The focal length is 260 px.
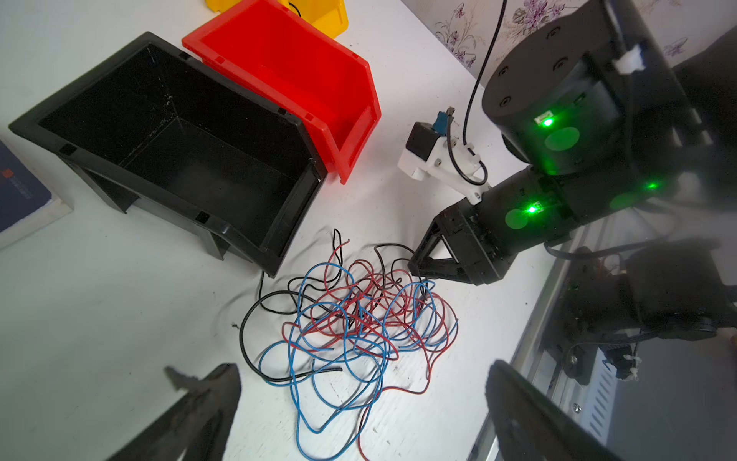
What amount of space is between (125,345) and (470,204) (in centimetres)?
29.3

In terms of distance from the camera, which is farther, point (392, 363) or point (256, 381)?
point (392, 363)

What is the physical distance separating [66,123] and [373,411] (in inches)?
12.52

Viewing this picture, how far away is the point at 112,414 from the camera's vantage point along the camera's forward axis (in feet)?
0.593

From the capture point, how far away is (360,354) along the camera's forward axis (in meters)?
0.249

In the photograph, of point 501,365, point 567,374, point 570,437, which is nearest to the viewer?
point 570,437

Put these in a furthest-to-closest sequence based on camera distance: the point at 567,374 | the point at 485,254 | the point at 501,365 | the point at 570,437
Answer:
1. the point at 567,374
2. the point at 485,254
3. the point at 501,365
4. the point at 570,437

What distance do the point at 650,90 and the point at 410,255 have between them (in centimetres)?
22.8

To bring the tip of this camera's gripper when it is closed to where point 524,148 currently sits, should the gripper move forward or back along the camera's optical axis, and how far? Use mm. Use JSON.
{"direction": "forward", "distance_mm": 53}

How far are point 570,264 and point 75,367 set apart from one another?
572 millimetres

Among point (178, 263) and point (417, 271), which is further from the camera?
point (417, 271)

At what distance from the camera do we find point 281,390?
0.219 m

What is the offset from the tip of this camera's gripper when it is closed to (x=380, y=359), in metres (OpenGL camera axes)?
(0.016, -0.073, -0.162)

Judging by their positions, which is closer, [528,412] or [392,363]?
[528,412]

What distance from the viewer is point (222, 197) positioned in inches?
10.21

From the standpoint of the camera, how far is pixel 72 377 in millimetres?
181

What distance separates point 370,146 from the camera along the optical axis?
35.7cm

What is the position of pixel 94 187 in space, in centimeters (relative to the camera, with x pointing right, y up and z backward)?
(-20.2, 2.8, -19.4)

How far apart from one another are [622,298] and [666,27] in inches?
16.58

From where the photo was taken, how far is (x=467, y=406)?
0.270 metres

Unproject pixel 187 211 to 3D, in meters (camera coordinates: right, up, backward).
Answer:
(-0.117, 0.010, -0.172)

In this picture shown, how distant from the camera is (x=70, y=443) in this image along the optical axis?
0.170m

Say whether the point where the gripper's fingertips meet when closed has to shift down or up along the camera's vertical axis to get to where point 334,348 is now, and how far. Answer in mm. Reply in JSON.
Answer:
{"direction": "down", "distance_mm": 58}

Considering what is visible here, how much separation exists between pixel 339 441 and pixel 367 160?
0.284 meters

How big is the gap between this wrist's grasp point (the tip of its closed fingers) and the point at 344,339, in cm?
13.9

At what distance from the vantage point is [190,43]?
0.223 metres

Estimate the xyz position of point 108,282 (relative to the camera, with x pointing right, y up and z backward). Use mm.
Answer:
(-204, -41, -207)
